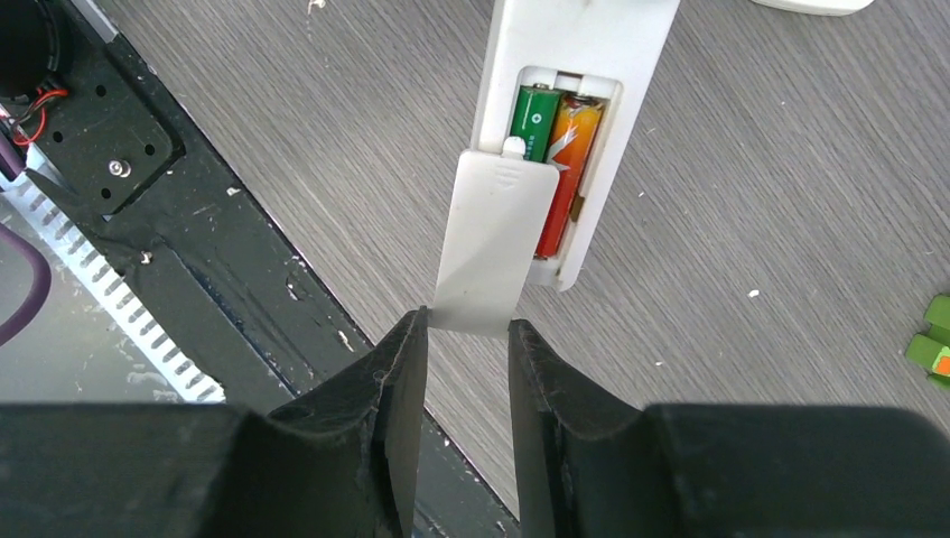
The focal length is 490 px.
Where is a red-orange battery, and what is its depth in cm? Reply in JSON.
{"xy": [578, 117], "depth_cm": 11.3}
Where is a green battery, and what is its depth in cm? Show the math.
Pixel: (536, 107)
Endpoints: (525, 150), (541, 87)
Span in pixels = sqrt((541 - 525)^2 + (150 - 87)^2) = 65 px
True span ≈ 1.5 cm
Depth = focal length * true span / span in pixels = 490 * 1.5 / 65 = 11.3 cm
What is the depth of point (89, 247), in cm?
29.5
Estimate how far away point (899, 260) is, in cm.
24.4
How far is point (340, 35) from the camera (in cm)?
25.3
